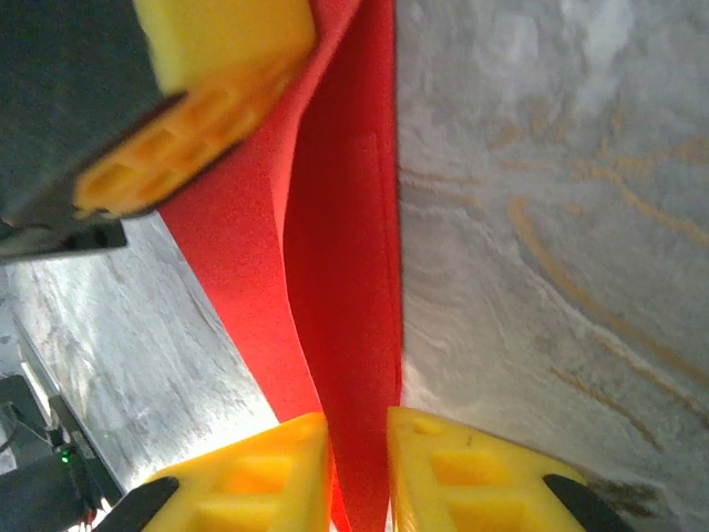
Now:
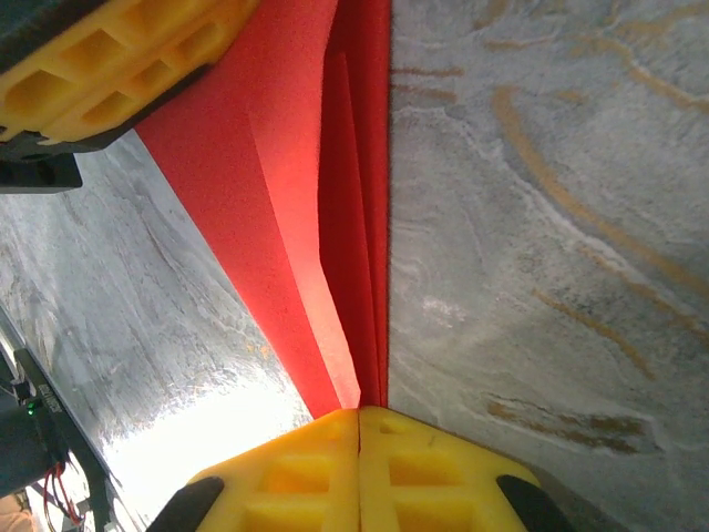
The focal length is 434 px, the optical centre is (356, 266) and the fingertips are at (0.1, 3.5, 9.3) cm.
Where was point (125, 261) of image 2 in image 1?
[166, 319]
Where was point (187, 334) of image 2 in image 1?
[227, 390]
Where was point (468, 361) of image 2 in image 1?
[495, 428]
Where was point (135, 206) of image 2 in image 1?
[177, 271]
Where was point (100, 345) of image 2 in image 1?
[137, 395]
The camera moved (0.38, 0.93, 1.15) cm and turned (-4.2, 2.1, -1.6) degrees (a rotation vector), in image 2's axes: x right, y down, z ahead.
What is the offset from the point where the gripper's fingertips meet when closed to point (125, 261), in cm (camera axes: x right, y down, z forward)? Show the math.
Same point in image 1: (166, 319)
Lens distortion: small
With the camera's turn undone = (166, 319) rotated by (4.2, -2.1, 1.6) degrees = (147, 282)
Parallax in x = 147 - 125 = 22 px
Pixels from centre = 147 - 356 = -209 px
Depth = (focal length * move right - pixels from centre * move ahead) / parallax = (434 * 0.38 - (-209) * 1.15) / 22 = (164.92 - (-240.35)) / 22 = 405.27 / 22 = 18.4 cm
Right of the camera = (x - centre x) * depth / focal length = (125 - 356) * 18.4 / 434 = -9.8 cm
Down from the camera = (y - centre y) * depth / focal length = (261 - 266) * 18.4 / 434 = -0.2 cm
From the fingertips = (right, down, depth) - fingertips = (-9.8, -0.2, 18.4) - (0.1, 3.5, 9.3) = (-9.9, -3.7, 9.1) cm
Would closing now pinch that exact spot? no
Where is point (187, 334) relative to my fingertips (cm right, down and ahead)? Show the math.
Same point in image 1: (227, 390)
Lens distortion: small
With the camera's turn undone = (227, 390) rotated by (4.2, -2.1, 1.6) degrees = (209, 354)
Parallax in x = 209 - 187 = 22 px
Pixels from centre = 209 - 356 = -147 px
Depth = (focal length * move right - pixels from centre * move ahead) / parallax = (434 * 0.38 - (-147) * 1.15) / 22 = (164.92 - (-169.05)) / 22 = 333.97 / 22 = 15.2 cm
Right of the camera = (x - centre x) * depth / focal length = (187 - 356) * 15.2 / 434 = -5.9 cm
Down from the camera = (y - centre y) * depth / focal length = (334 - 266) * 15.2 / 434 = 2.4 cm
From the fingertips = (right, down, depth) - fingertips = (-5.9, 2.4, 15.2) - (0.1, 3.5, 9.3) = (-6.0, -1.1, 5.9) cm
Would closing now pinch that exact spot? no
